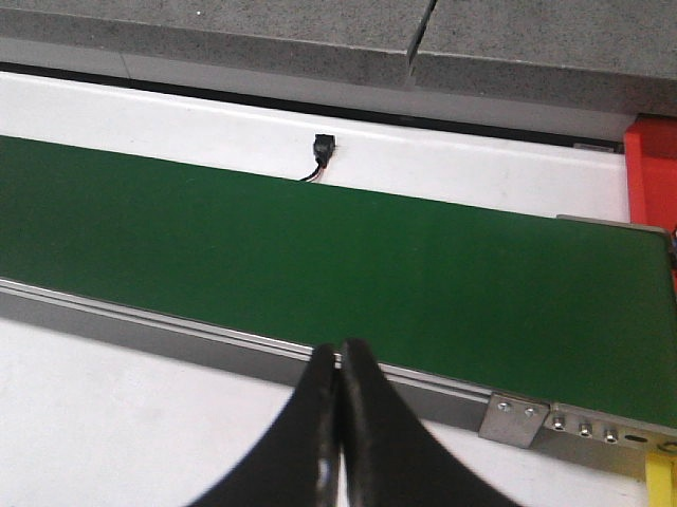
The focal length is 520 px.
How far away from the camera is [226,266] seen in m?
0.39

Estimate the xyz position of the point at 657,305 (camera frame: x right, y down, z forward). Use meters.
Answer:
(0.211, 0.042, 0.345)

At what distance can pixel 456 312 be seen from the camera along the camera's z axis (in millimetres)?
351

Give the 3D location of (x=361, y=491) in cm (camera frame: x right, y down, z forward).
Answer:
(0.4, 3.4, 7.1)

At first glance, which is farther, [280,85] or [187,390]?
[280,85]

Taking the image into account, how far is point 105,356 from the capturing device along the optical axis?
1.396ft

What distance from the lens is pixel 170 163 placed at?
1.530 ft

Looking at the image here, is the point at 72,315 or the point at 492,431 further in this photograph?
the point at 72,315

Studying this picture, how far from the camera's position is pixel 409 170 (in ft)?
1.76

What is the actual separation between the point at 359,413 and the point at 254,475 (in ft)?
0.08

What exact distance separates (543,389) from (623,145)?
330mm

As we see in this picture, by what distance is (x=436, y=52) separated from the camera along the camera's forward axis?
1.639 ft

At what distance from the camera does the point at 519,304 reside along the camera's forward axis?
351 mm

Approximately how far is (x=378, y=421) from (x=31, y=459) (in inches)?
15.50

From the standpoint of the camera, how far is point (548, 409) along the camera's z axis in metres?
0.31

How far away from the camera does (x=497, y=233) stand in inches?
15.37

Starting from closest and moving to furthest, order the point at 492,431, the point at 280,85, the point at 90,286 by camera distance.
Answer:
1. the point at 492,431
2. the point at 90,286
3. the point at 280,85

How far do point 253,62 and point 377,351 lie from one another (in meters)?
0.37

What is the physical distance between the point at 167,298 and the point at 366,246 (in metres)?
0.15

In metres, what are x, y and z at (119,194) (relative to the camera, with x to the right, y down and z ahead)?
(-0.185, -0.040, 0.447)

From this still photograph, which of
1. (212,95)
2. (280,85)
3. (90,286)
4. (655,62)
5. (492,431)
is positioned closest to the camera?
(492,431)

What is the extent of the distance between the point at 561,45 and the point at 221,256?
1.211 feet

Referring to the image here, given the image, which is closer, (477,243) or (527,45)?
(477,243)
